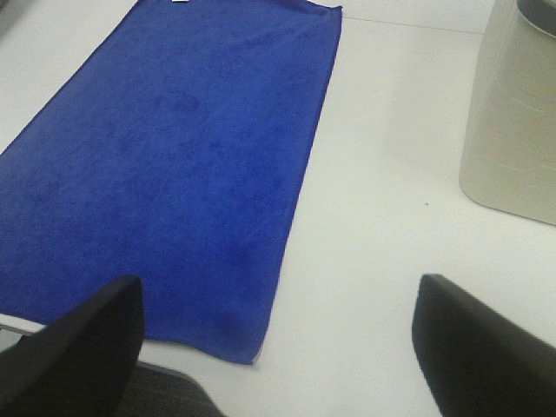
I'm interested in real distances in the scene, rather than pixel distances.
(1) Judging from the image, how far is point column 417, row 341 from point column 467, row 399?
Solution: About 2.7 cm.
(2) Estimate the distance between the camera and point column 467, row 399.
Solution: About 9.3 cm.
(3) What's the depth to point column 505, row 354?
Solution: About 7.9 cm.
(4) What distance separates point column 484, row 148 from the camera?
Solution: About 40.8 cm.
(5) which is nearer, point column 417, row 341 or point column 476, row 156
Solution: Point column 417, row 341.
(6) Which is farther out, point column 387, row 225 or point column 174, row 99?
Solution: Point column 174, row 99.
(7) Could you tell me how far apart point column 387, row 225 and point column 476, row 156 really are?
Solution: About 10.6 cm.
